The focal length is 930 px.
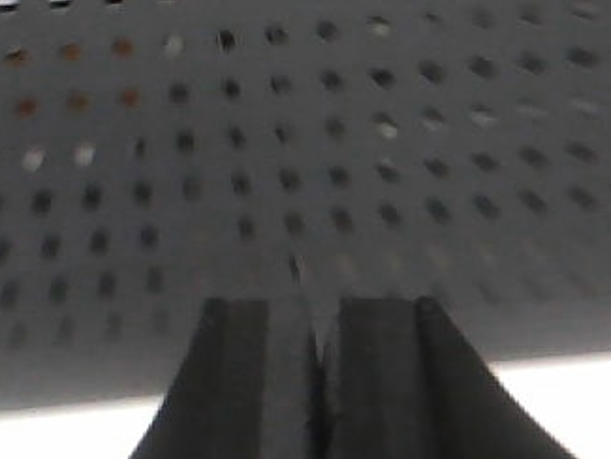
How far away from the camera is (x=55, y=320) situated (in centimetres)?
32.9

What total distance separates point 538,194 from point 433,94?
2.04 inches

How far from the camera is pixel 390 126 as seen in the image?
30.4 centimetres

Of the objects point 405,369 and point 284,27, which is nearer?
point 405,369

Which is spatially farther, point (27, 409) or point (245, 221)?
point (27, 409)

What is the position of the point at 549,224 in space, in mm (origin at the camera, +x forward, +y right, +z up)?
(321, 84, 2)

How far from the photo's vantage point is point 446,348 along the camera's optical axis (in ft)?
0.334

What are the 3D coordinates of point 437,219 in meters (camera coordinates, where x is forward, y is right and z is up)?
(0.319, 0.045, 0.003)

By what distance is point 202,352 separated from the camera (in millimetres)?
101

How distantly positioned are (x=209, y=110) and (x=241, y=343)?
0.670 feet

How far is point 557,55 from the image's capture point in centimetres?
29.4

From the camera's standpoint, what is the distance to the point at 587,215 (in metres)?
0.319

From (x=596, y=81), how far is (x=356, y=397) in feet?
0.755

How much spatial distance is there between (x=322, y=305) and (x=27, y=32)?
0.434 feet

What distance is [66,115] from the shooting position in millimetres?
300

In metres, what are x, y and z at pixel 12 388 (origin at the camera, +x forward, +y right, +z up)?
(0.340, -0.102, -0.055)

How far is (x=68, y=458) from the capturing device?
336 mm

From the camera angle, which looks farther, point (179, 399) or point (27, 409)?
point (27, 409)

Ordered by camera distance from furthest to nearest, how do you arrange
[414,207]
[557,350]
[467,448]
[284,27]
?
[557,350], [414,207], [284,27], [467,448]

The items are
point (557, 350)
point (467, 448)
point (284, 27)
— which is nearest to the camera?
point (467, 448)

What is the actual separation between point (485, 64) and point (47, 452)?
19.8 centimetres

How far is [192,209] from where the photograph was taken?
0.314m

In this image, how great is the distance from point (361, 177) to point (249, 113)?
4.3 cm
